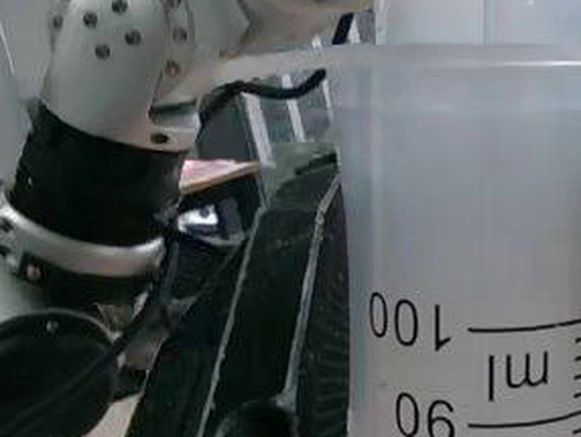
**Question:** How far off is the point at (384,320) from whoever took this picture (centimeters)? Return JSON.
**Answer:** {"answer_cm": 8.7}

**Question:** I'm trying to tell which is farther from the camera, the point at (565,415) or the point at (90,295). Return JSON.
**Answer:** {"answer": "point at (90,295)"}

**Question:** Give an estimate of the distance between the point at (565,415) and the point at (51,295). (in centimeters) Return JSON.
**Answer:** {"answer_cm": 23.8}

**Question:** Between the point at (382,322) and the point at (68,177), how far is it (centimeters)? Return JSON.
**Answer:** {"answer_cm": 21.5}

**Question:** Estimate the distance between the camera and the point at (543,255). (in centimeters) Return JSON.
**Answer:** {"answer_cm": 8.0}

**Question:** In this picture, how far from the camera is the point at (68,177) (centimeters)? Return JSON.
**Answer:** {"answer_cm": 28.3}

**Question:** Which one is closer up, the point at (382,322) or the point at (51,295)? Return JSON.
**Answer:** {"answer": "point at (382,322)"}

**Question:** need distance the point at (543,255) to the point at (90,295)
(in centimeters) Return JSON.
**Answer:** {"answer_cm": 24.0}

